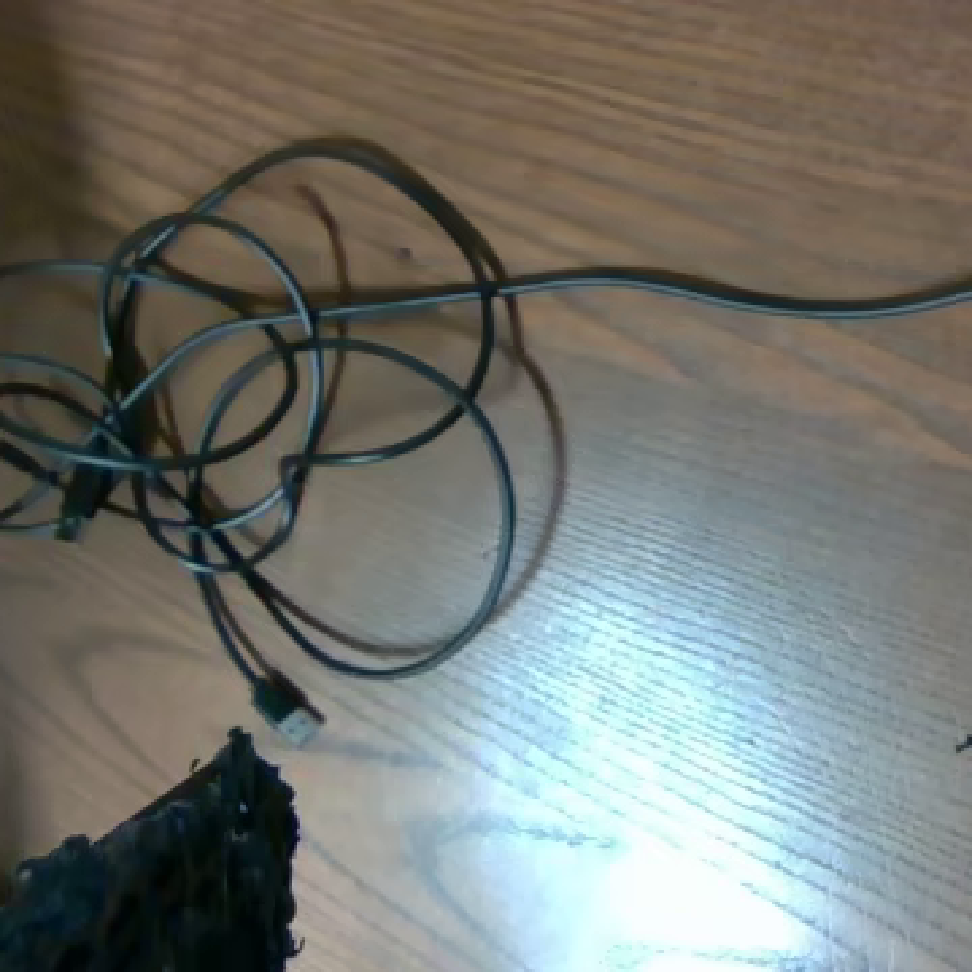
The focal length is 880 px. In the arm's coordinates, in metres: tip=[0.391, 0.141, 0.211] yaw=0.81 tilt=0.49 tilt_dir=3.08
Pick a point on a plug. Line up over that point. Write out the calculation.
Plug: at (276, 697)
Spot straight below the gripper: (812, 551)
Offset right in the image ≈ -0.233 m
Offset up in the image ≈ -0.079 m
Image right, in the arm's axes = (cos(yaw), sin(yaw)) = (cos(0.81), sin(0.81)) = (0.689, 0.724)
Image up, in the arm's axes = (-sin(yaw), cos(yaw)) = (-0.724, 0.689)
Move = offset right * image right + offset up * image up = -0.233 * (0.689, 0.724) + (-0.079) * (-0.724, 0.689) = (-0.103, -0.223) m
Goal = tip + move = (0.391, 0.141) + (-0.103, -0.223) = (0.288, -0.082) m
Length of the move = sqrt((-0.103)^2 + (-0.223)^2) = 0.246 m
Lined up to begin with (within 0.02 m)? 0.246 >= 0.02, so no
